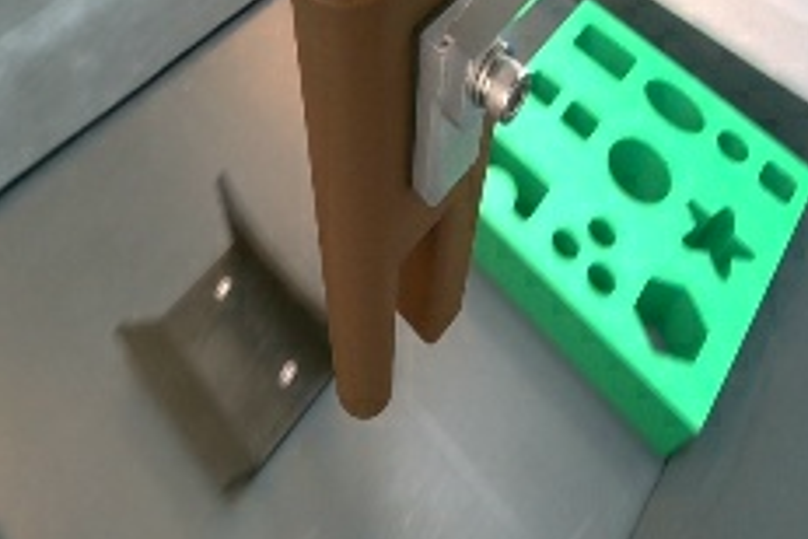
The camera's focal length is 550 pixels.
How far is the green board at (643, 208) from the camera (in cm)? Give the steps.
Actual size ≈ 23.5 cm
Edges: (548, 331), (727, 102)
Apparent size = √((727 − 548)² + (331 − 102)²) = 291 px
Depth = focal length × actual size / apparent size = 550 × 23.5 / 291 = 44.4 cm
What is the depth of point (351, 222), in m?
0.14
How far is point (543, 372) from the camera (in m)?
0.42
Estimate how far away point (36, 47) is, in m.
0.47
